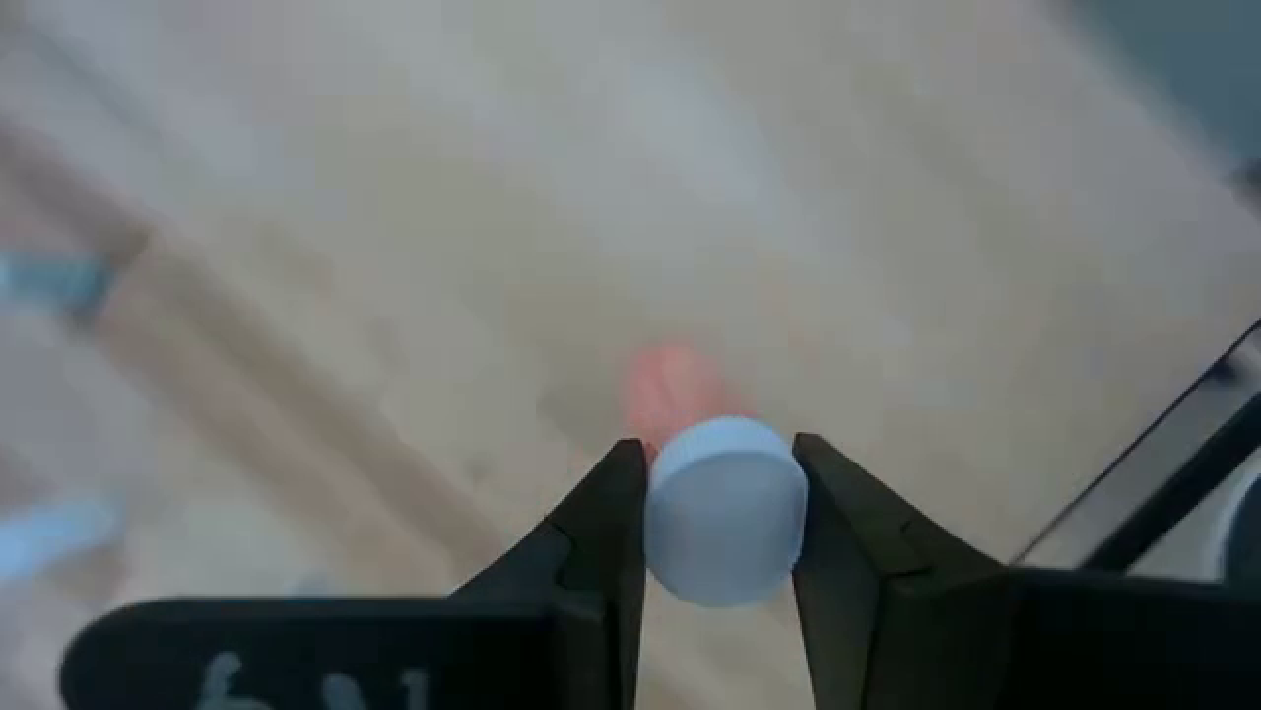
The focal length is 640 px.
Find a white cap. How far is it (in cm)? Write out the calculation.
Position in the image: (724, 515)
Opposite edges: (714, 606), (736, 416)
Size in the image = √((736 − 714)² + (606 − 416)²) = 191 px
Actual size ≈ 2.8 cm
Distance from the camera = focal length × actual size / size in the image = 640 × 2.8 / 191 = 9.4 cm
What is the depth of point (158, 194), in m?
0.362
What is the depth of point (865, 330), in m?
0.355
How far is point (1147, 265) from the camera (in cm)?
34.5
